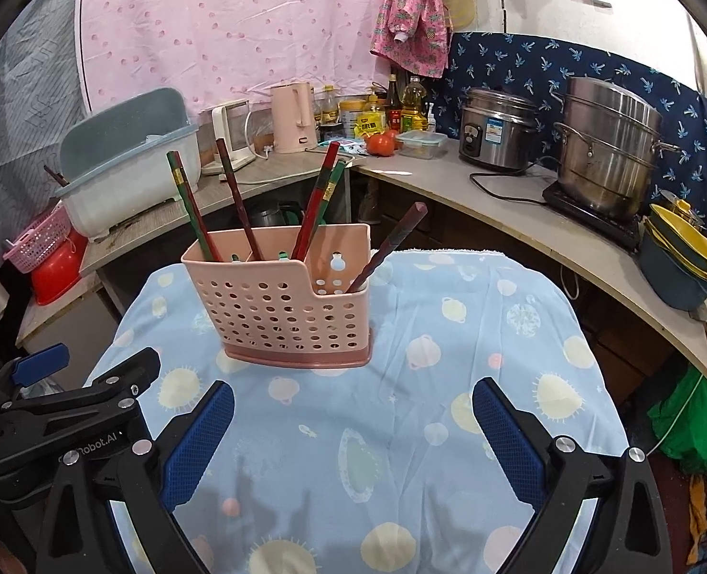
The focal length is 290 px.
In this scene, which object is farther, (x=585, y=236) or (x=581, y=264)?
(x=585, y=236)

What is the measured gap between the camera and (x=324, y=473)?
0.774 ft

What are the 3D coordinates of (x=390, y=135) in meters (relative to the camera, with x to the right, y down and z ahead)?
(0.124, -0.514, 0.903)

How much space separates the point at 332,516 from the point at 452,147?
1.209 metres

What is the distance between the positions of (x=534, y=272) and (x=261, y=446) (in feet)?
1.507

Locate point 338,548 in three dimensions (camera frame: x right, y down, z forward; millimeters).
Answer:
(-13, 220, 177)

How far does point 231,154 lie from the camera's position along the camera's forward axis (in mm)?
784

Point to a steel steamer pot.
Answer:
(610, 148)

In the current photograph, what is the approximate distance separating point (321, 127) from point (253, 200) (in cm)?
42.1

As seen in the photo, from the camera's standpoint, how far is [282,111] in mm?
819

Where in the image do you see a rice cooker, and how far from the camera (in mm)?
[496, 129], 718 mm

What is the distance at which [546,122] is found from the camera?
0.790m

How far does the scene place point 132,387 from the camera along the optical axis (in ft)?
0.339

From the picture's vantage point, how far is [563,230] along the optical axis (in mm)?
533

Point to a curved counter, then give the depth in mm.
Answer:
[519,210], 595 mm

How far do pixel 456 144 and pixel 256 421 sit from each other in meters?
1.226

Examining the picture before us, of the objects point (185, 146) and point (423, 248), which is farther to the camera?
point (423, 248)

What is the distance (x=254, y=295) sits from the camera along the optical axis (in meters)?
0.271

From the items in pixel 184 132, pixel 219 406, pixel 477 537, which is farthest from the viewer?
pixel 184 132

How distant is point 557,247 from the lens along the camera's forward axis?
18.71 inches
